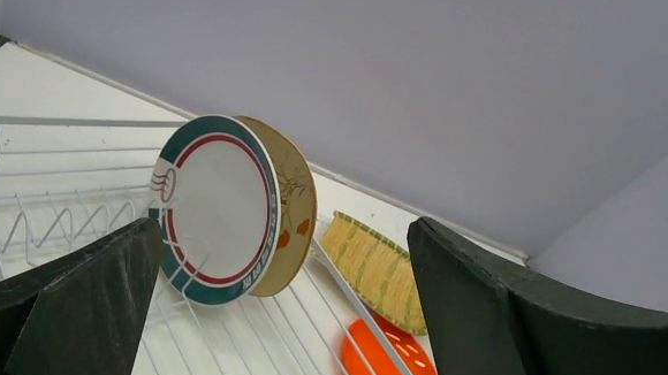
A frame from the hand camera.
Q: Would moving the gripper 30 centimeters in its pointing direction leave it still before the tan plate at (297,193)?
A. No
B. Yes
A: A
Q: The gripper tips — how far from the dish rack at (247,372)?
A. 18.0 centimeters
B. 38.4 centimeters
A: B
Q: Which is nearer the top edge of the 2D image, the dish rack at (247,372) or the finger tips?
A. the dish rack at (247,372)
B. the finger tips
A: B
